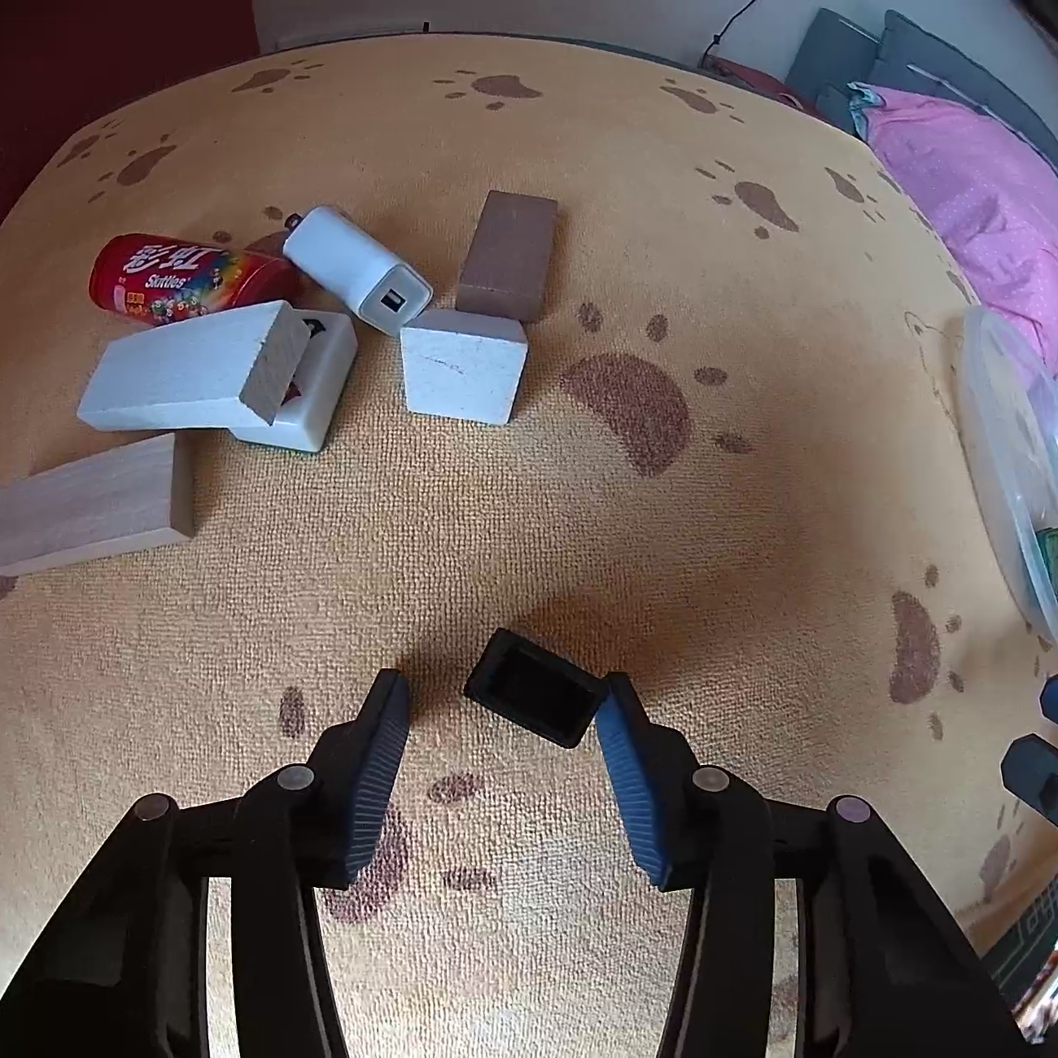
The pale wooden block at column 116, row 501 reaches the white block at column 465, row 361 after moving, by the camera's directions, 10.2 cm to the right, 3.1 cm up and 0.1 cm forward.
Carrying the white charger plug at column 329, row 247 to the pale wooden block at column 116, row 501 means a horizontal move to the left in the frame.
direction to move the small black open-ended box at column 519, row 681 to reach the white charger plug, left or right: left
